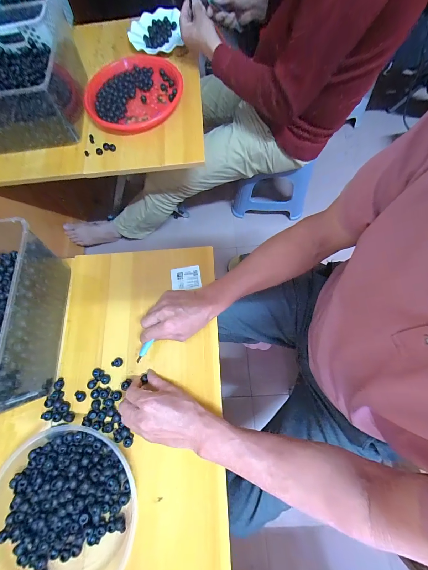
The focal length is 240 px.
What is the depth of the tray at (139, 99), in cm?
59.9
